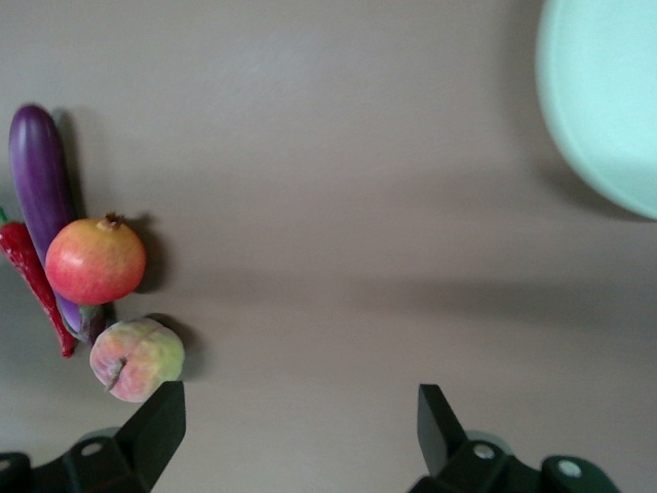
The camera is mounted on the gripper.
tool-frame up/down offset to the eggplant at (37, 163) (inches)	up: 4.4
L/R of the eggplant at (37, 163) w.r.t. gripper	left
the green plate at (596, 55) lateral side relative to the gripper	right
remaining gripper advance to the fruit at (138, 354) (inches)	7.5
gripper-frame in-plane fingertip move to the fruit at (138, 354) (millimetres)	left: 163, down: 59
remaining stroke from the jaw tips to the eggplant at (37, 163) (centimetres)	20.4
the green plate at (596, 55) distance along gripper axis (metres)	0.101
